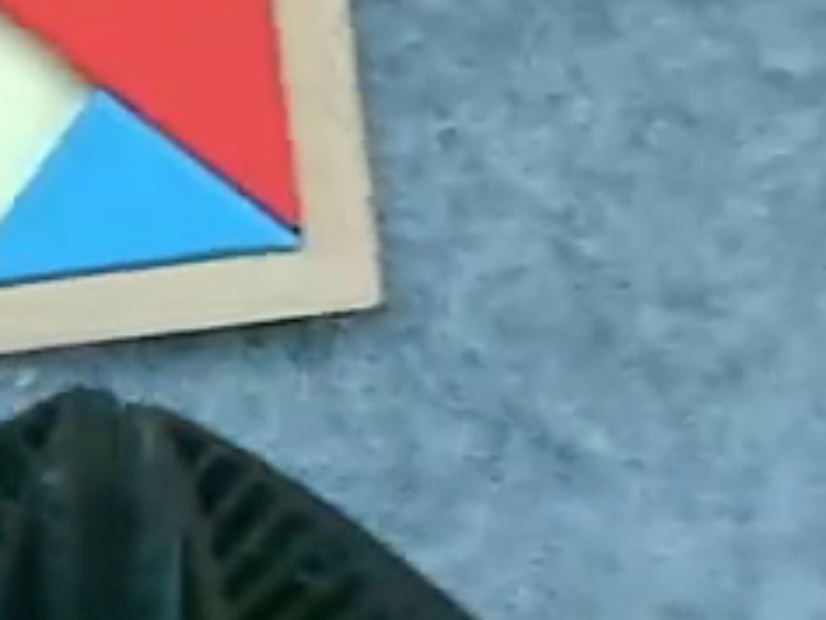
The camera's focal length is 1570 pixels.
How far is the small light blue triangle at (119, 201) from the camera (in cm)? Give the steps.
Real span ≈ 2.4 cm
Edges: (106, 95), (128, 269)
Apparent span = √((128 − 106)² + (269 − 95)²) = 175 px
Depth = focal length × real span / apparent span = 1570 × 2.4 / 175 = 21.5 cm
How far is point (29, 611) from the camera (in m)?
0.110
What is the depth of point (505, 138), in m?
0.216
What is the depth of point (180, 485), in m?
0.116
